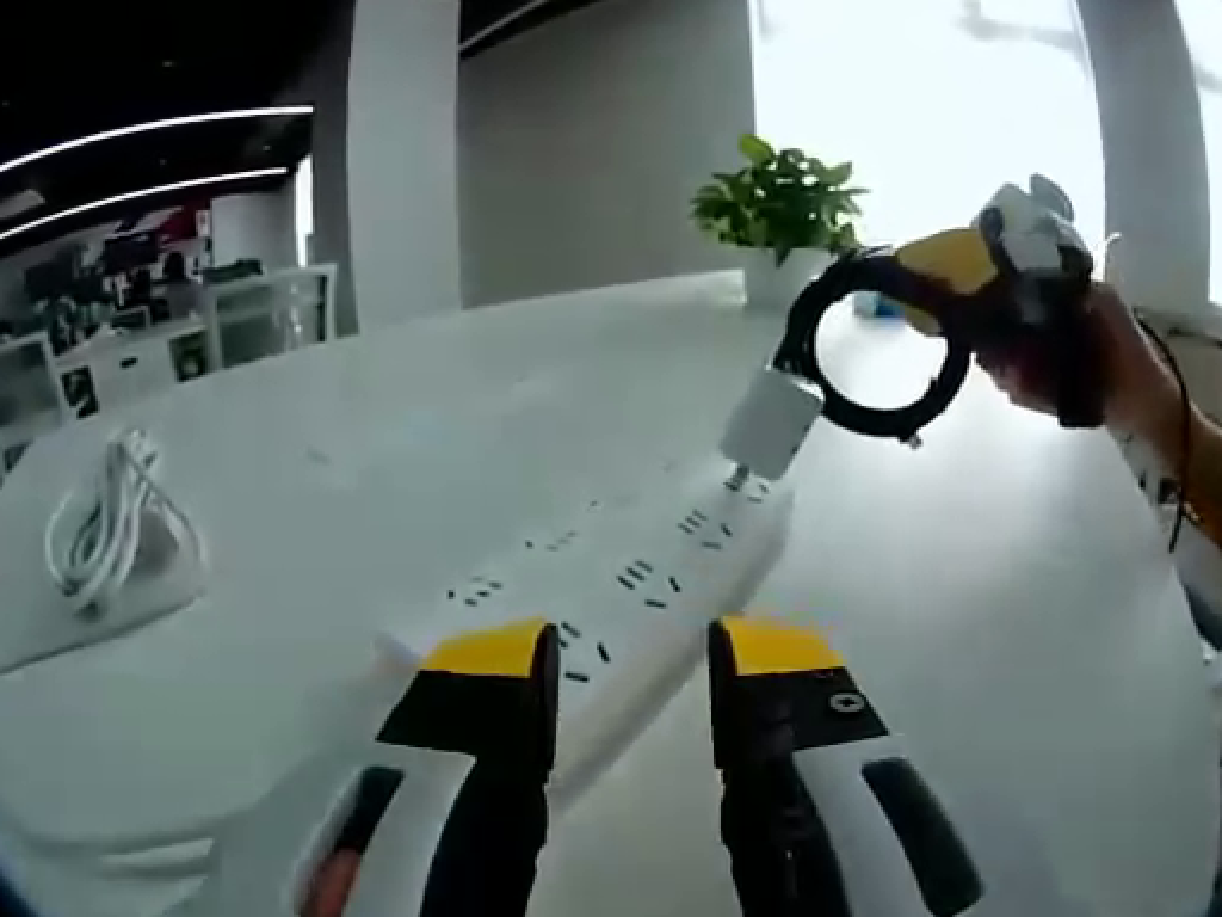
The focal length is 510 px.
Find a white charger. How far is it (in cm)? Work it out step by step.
Pixel: (772, 423)
Edges: (744, 467), (797, 379)
Apparent size = sqrt((797 - 744)^2 + (467 - 379)^2) = 103 px
Actual size ≈ 4.7 cm
Distance = focal length * actual size / apparent size = 510 * 4.7 / 103 = 23.3 cm
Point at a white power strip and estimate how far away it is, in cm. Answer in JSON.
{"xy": [636, 567], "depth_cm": 19.2}
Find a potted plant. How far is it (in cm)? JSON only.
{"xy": [779, 208], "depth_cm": 89.5}
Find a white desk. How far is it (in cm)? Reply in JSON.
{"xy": [1029, 602], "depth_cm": 17.1}
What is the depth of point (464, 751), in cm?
6.0
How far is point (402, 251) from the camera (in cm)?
260.6
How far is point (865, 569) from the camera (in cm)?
21.9
